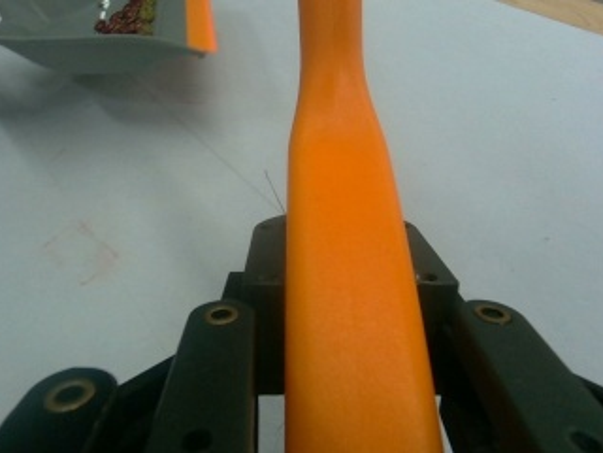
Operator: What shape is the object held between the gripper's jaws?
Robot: It is long and straight, with a wide part near the camera that tapers to a narrower neck.
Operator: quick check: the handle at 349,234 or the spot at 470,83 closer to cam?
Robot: the handle at 349,234
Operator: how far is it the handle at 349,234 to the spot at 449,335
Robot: 2.6 cm
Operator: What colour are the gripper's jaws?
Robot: The gripper's jaws are black.
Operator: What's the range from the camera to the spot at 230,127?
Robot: 28.8 cm
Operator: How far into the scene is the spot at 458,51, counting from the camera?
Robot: 32.8 cm
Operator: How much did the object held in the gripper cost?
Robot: The photo can't tell me that.
